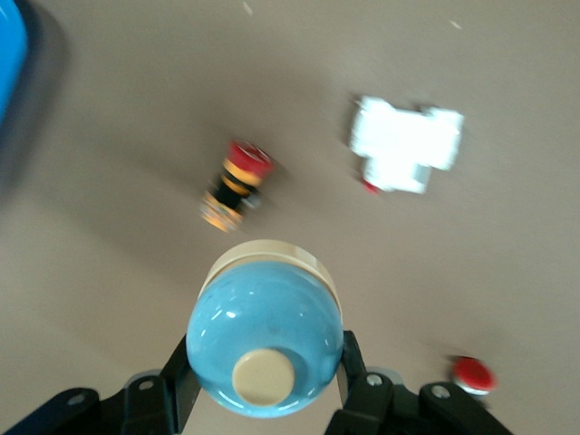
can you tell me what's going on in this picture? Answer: a black gripper is around a shiny blue dome-shaped object with a cream top and rim, with a few small blurry objects lying on a plain beige-grey surface.
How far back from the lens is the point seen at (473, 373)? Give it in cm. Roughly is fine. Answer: That's 36 cm.
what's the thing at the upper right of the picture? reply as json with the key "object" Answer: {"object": "blurry white blocky object with a bit of red at its lower edge"}
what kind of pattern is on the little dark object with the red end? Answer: it has black and yellow-orange stripes.
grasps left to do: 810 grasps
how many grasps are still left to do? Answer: 810 grasps
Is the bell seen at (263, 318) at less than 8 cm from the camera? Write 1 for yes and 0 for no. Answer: 0
